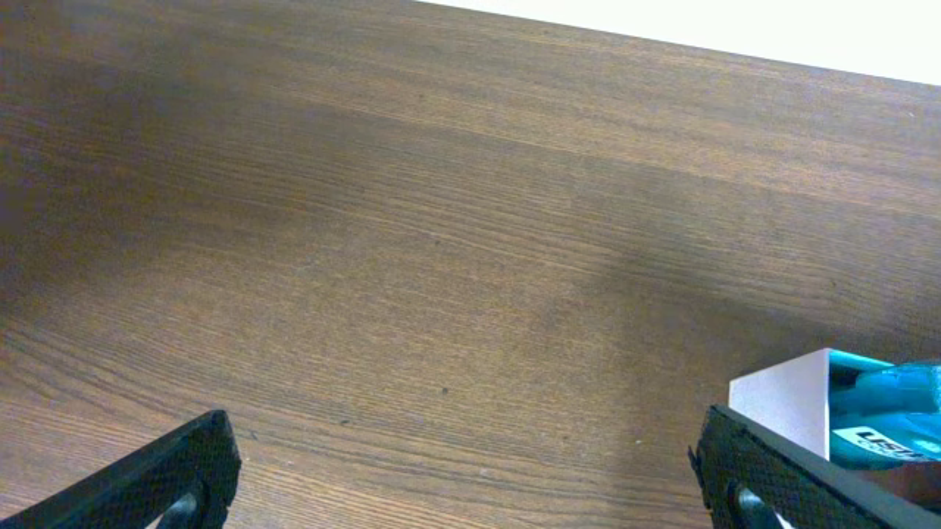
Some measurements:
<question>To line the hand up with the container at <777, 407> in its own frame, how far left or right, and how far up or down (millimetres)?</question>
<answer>The alignment correction needed for the container at <777, 407> in the tool frame is 169 mm right and 113 mm down.</answer>
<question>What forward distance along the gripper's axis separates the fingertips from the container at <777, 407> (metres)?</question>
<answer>The along-axis distance from the fingertips to the container at <777, 407> works out to 0.130 m.</answer>
